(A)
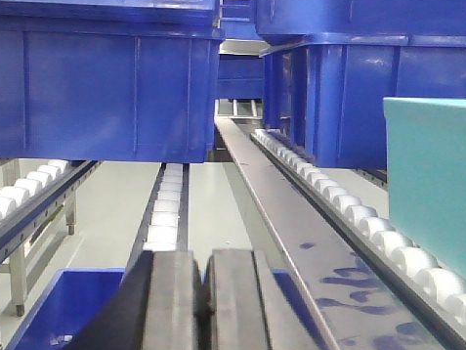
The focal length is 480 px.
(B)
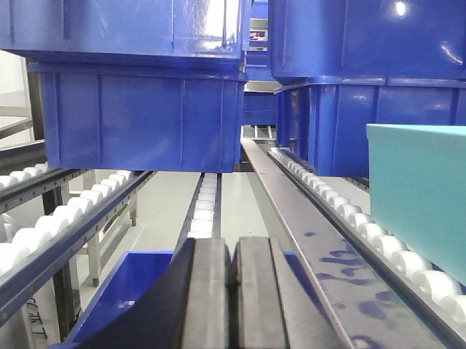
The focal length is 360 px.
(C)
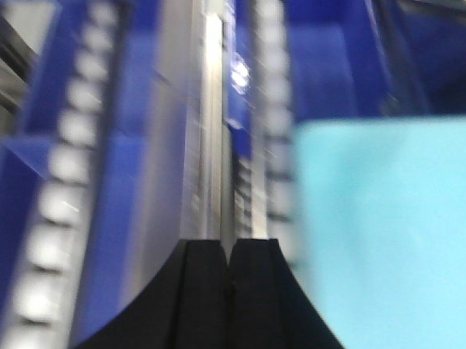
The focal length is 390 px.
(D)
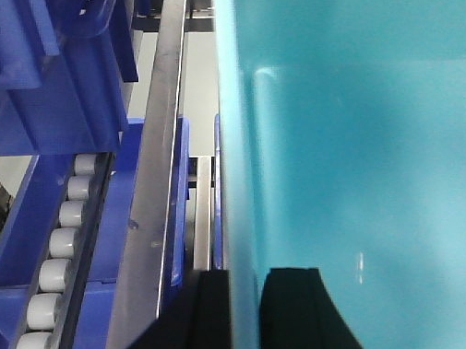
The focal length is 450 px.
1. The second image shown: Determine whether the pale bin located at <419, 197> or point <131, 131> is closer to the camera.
the pale bin located at <419, 197>
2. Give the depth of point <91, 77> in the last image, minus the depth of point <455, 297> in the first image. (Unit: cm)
15.1 cm
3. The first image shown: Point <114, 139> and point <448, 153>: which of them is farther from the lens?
point <114, 139>
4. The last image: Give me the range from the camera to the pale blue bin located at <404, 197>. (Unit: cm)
19.9 cm
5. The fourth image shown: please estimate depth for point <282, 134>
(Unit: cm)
22.2 cm
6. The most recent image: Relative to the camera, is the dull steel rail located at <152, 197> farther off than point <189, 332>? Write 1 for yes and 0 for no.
1
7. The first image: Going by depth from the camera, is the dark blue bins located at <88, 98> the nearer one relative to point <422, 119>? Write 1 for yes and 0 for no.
0
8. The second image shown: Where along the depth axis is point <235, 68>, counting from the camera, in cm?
57.5 cm
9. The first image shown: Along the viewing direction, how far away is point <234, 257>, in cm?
10.7 cm
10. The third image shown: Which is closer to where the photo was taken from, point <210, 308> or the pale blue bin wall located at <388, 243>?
point <210, 308>
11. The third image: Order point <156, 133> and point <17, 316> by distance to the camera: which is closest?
point <17, 316>
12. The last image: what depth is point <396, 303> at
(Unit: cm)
19.7 cm
